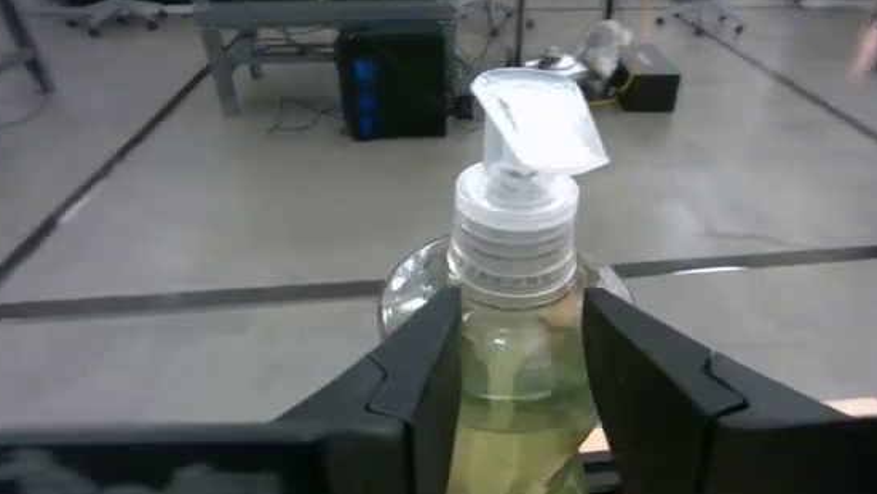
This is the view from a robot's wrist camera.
<question>Distance and direction, both horizontal and vertical, from the gripper's aim to the soap bottle at (516, 341) in metres?</question>
<answer>Needs 0.004 meters left and 0.004 meters down to point at the soap bottle at (516, 341).</answer>
